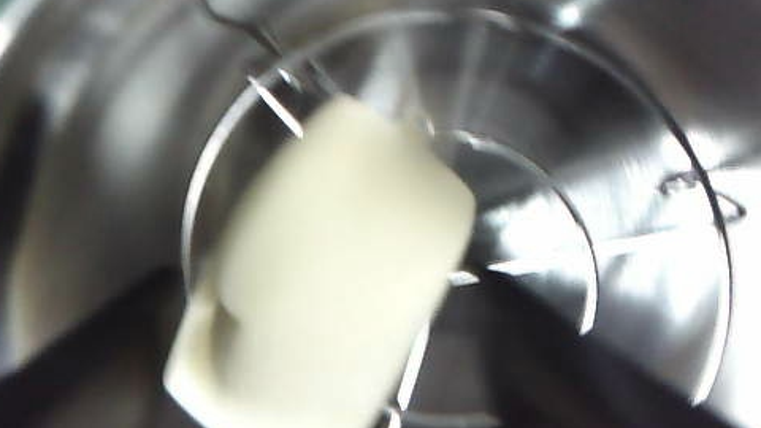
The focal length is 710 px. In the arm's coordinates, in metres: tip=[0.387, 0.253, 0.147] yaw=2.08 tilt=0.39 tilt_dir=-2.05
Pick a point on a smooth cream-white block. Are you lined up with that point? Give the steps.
Smooth cream-white block: pixel (341, 244)
Where the gripper would land: (326, 288)
Error right in the picture ≈ 0.004 m
Error up in the picture ≈ 0.009 m
Picture right, in the arm's axes = (cos(yaw), sin(yaw)) = (cos(2.08), sin(2.08)) = (-0.487, 0.873)
Picture up, in the arm's axes = (-sin(yaw), cos(yaw)) = (-0.873, -0.487)
Move = error right * picture right + error up * picture up = 0.004 * (-0.487, 0.873) + 0.009 * (-0.873, -0.487) = (-0.010, -0.001) m
Target = tip + move = (0.387, 0.253) + (-0.010, -0.001) = (0.377, 0.252) m
Distance to move = sqrt((-0.010)^2 + (-0.001)^2) = 0.010 m
Lined up (within 0.02 m)? 0.010 < 0.02, so yes
